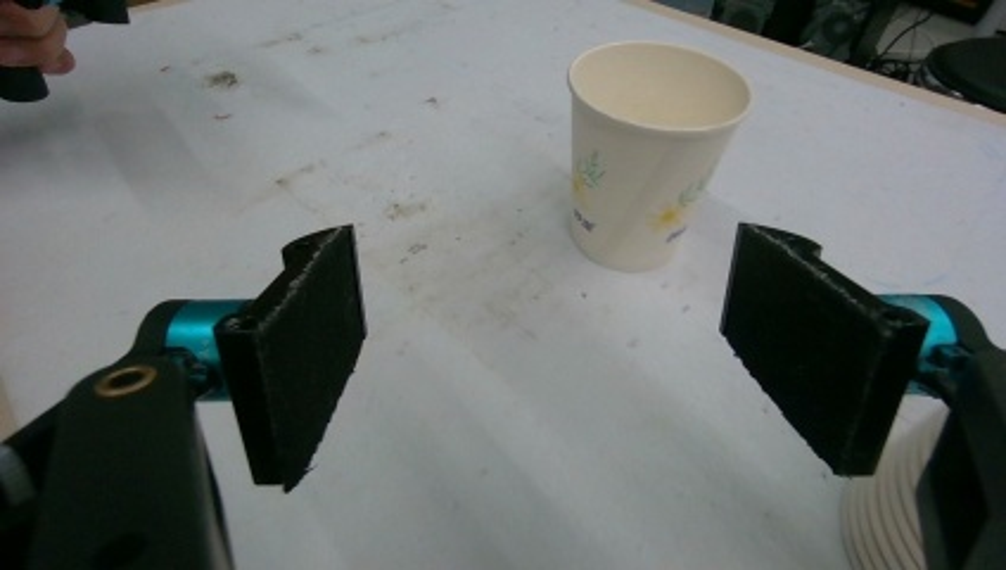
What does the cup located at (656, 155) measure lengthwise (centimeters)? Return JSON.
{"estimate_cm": 9.5}

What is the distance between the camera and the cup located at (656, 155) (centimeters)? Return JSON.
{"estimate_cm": 18.6}

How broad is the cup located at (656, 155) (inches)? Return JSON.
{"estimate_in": 2.4}

